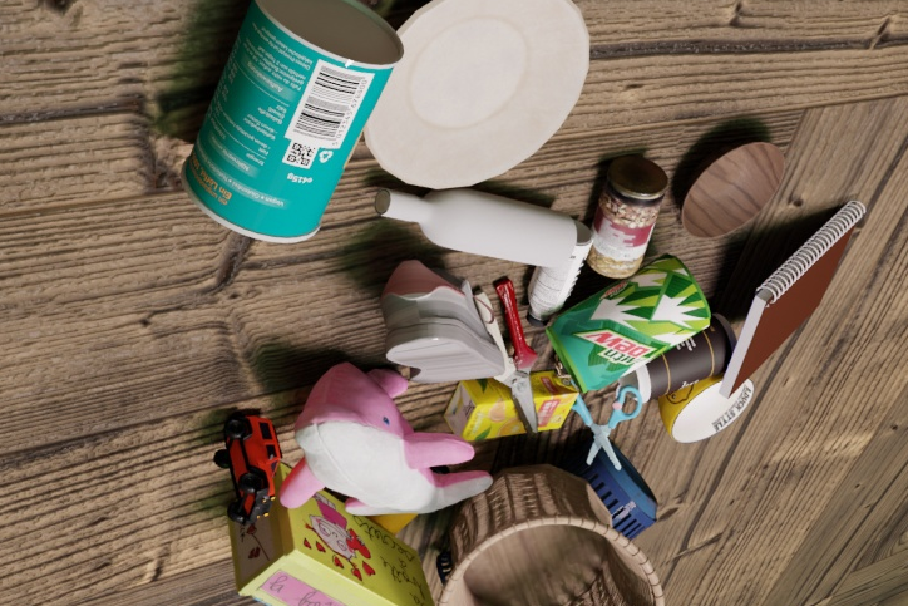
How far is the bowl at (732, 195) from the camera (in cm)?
112.7
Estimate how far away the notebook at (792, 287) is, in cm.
129.7
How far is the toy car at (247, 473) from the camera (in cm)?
101.6
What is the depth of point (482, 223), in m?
0.94
